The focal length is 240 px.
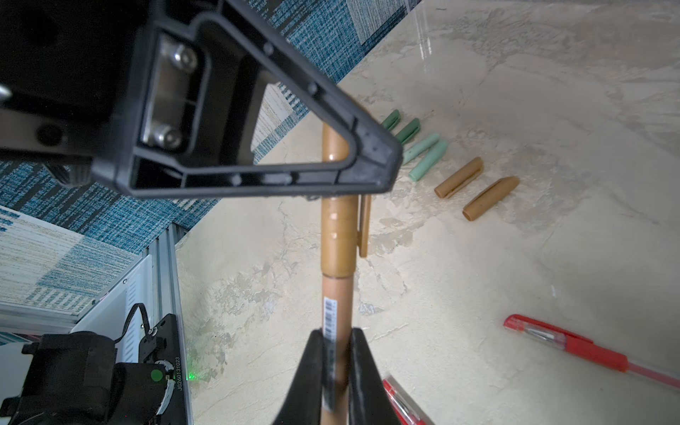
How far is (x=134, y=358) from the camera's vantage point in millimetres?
384

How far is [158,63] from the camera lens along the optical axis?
63 millimetres

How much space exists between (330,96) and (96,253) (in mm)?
660

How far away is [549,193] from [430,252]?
12.0 centimetres

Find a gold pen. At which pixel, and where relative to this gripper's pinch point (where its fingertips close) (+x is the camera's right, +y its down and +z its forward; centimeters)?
(336, 305), offset (0.1, -2.0, -1.4)

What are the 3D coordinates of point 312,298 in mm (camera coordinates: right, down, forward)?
(-29, 102, 292)

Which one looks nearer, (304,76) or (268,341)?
(304,76)

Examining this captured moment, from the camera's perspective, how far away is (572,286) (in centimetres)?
19.1

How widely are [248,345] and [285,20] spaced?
1.689 feet

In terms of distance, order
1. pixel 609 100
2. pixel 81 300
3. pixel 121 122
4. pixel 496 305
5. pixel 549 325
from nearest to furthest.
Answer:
pixel 121 122 < pixel 549 325 < pixel 496 305 < pixel 609 100 < pixel 81 300

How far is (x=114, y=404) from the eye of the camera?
0.857 ft

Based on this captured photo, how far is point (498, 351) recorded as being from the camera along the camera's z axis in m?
0.193

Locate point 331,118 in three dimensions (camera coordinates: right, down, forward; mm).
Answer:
(-1, -25, 69)

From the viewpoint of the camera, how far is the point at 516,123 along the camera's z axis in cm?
27.6

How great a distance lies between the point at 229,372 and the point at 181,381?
8.2 centimetres

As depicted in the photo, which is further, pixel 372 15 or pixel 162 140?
pixel 372 15

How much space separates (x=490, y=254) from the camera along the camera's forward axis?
0.227 metres

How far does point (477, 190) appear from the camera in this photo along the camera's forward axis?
0.260 meters
